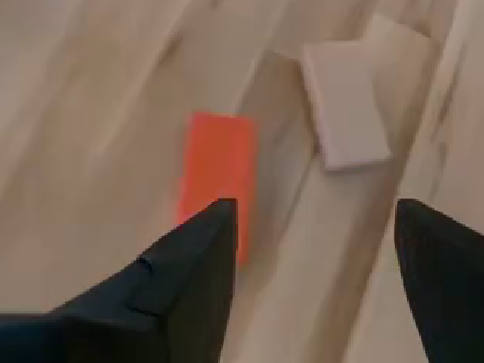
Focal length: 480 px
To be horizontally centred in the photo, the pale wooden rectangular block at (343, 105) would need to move left.
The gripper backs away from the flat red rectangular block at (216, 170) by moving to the right.
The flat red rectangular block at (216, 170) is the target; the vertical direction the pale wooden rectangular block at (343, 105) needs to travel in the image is down.
